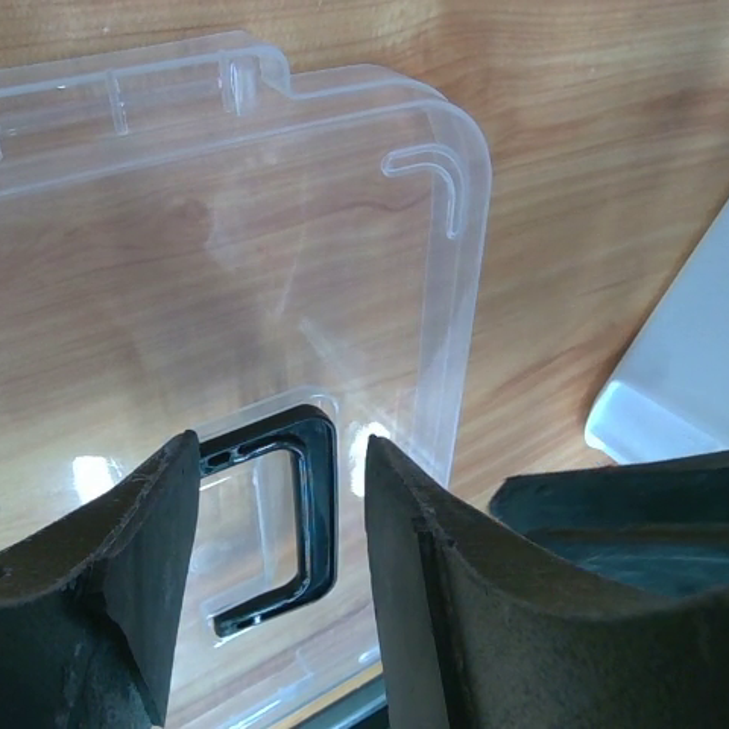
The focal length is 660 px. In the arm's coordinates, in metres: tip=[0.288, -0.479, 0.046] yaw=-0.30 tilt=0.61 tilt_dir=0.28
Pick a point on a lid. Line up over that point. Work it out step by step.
Lid: pixel (149, 249)
Where the gripper would land: (216, 379)
Offset right in the picture ≈ -0.014 m
Offset up in the picture ≈ 0.040 m
Picture right, in the arm's axes = (cos(yaw), sin(yaw)) = (cos(-0.30), sin(-0.30)) = (0.955, -0.296)
Picture up, in the arm's axes = (-sin(yaw), cos(yaw)) = (0.296, 0.955)
Move = offset right × picture right + offset up × picture up = -0.014 × (0.955, -0.296) + 0.040 × (0.296, 0.955) = (-0.002, 0.042) m
Target = tip + move = (0.288, -0.479) + (-0.002, 0.042) = (0.286, -0.437) m
Length of the move = √((-0.002)² + 0.042²) = 0.042 m
Lined up already (within 0.02 m)? 0.042 ≥ 0.02, so no
